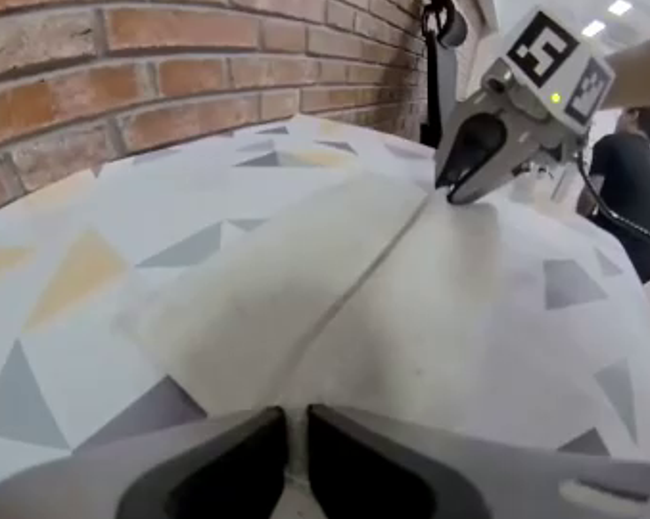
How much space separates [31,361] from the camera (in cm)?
10.1

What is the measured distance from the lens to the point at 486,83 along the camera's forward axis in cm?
24.4

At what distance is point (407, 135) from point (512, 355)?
4.125ft

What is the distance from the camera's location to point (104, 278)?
0.510ft

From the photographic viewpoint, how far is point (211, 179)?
0.931 feet

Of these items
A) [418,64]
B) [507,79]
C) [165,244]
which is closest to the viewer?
[165,244]

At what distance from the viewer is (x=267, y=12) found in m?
0.360

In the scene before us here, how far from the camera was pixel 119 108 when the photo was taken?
25.4 centimetres

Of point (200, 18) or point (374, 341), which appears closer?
point (374, 341)

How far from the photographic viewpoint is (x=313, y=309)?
0.551 ft

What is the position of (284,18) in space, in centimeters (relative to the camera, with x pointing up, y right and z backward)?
(39.9, -5.4, -39.2)

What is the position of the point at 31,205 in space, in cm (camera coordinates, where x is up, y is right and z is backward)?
(5.6, -28.2, -19.4)

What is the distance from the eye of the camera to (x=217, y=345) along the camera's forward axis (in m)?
0.137

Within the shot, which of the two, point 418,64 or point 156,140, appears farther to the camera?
point 418,64

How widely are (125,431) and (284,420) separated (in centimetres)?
7.0

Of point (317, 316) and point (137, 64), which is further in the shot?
point (137, 64)

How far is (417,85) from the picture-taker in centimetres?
107.0

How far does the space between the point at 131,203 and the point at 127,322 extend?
143 millimetres

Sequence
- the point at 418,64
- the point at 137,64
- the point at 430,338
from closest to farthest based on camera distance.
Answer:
the point at 430,338, the point at 137,64, the point at 418,64

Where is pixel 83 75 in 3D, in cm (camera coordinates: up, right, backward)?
(19.3, -23.7, -20.3)

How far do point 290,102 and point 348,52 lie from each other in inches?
9.07

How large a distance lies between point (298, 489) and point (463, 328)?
0.132 metres

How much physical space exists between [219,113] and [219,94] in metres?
0.028
